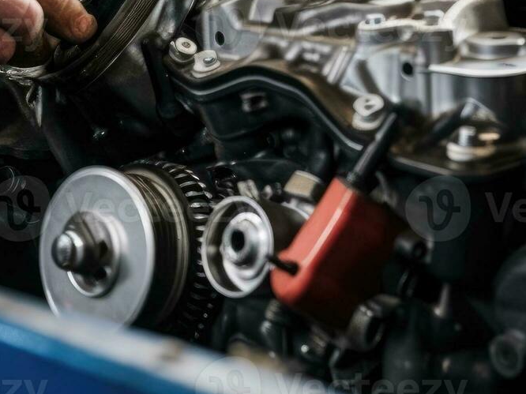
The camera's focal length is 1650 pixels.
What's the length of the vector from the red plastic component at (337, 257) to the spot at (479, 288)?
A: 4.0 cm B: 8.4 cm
B
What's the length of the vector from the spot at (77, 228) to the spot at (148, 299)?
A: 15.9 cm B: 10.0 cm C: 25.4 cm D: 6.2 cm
D
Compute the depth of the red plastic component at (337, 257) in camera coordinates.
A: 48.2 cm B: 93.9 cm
B
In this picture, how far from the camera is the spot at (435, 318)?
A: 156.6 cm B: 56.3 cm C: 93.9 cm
C
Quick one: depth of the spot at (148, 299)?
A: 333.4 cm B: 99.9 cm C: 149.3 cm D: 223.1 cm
B
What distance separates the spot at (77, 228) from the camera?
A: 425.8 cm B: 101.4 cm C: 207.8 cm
B
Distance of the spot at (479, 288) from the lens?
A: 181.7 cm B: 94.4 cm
B
